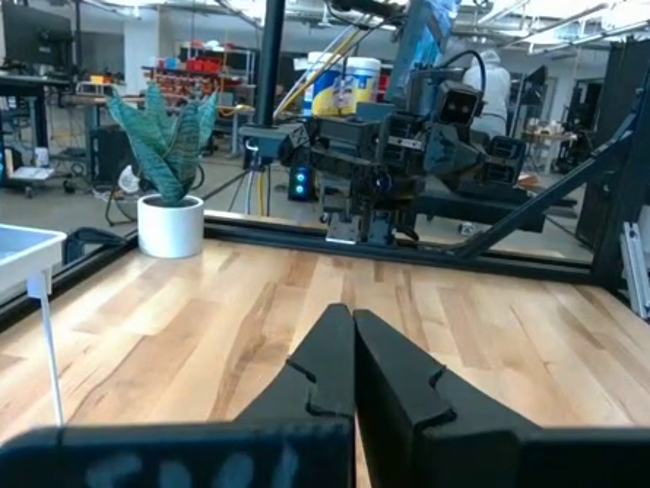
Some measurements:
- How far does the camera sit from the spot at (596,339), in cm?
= 58.4
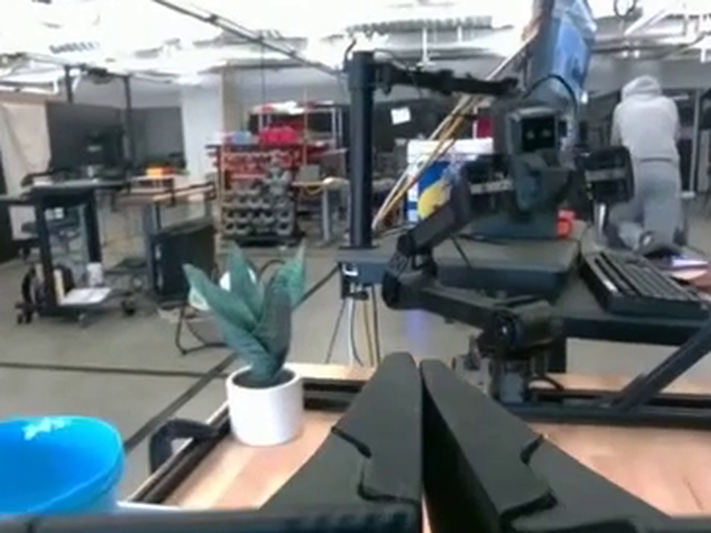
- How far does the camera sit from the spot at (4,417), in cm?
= 261.6
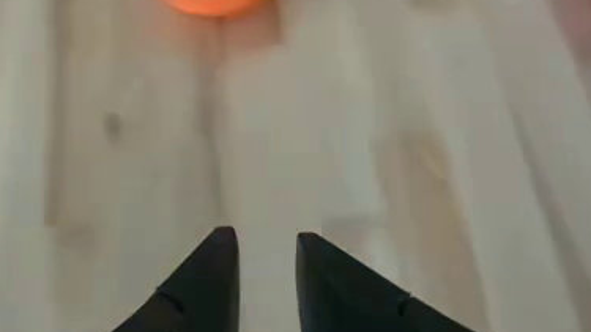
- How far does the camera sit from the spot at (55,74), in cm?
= 36.0
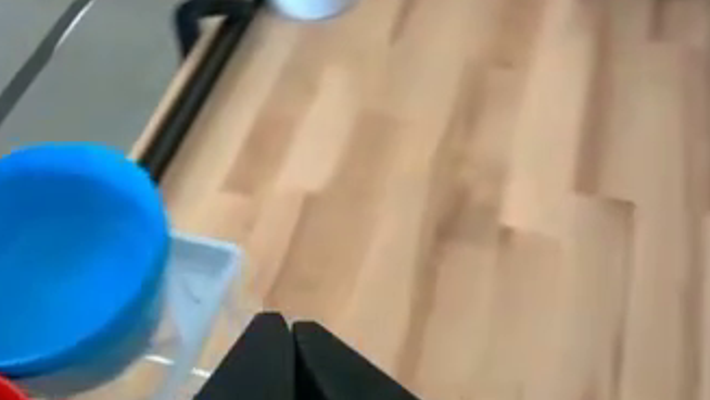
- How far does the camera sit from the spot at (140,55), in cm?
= 210.1
